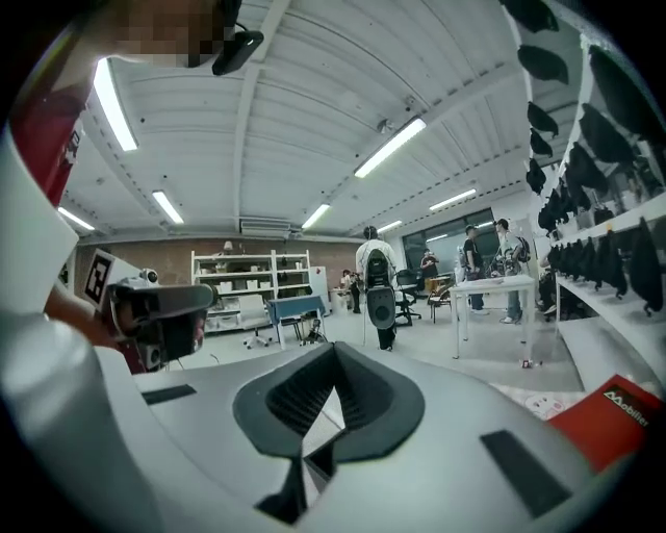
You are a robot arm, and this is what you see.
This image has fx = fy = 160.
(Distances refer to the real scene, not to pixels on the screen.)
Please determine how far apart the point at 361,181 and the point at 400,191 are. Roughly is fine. Approximately 1.1 meters.
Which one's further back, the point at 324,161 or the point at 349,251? The point at 349,251 lies farther out.
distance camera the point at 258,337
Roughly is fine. It's about 2.7 meters away.
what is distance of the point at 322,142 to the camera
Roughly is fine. Estimated at 1.9 meters.
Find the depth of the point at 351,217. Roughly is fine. The depth is 4.8 meters.
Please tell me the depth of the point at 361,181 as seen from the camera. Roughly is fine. The depth is 3.0 meters.
